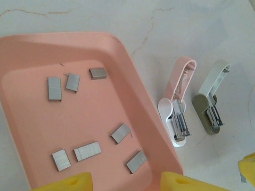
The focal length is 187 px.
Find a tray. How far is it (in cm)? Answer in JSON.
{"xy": [28, 127], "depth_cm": 17.2}
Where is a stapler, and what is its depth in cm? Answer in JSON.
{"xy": [176, 112], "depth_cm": 24.3}
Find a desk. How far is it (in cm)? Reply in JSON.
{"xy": [113, 17], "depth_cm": 28.0}
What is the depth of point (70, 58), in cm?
21.0
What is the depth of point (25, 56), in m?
0.175
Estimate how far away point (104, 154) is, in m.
0.198
